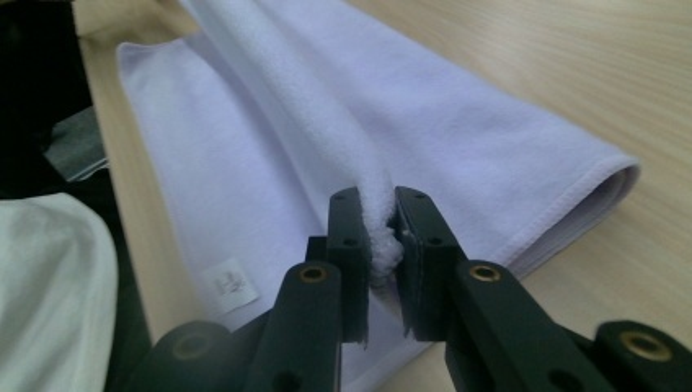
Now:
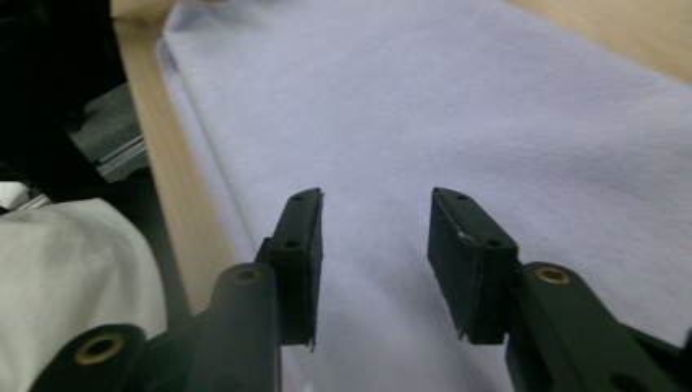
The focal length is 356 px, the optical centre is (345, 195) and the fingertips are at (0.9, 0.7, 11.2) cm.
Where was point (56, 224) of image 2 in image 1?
[23, 207]
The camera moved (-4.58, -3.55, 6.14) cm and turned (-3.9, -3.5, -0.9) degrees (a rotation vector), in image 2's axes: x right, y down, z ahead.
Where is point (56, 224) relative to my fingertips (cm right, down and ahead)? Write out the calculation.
Match in image 1: (23, 207)
Lens distortion: small
Corrected for the turn = (23, 207) rotated by (3.9, 3.5, 0.9) degrees = (60, 178)
Shift in y = 178 - 224 = -46 px
Pixels from centre = 178 - 195 = -17 px
Depth = (focal length × move down - pixels from centre × move ahead) / shift = (356 × (-3.55) - (-17) × 6.14) / (-46) = (-1263.8 - (-104.38)) / (-46) = -1159.42 / (-46) = 25.2 cm
Right of the camera ≈ -20.7 cm
Down from the camera ≈ 2.1 cm
From the fingertips = (right, down, depth) - fingertips = (-20.7, 2.1, 25.2) - (0.9, 0.7, 11.2) = (-21.6, 1.4, 14.0) cm
Between the fingers? no
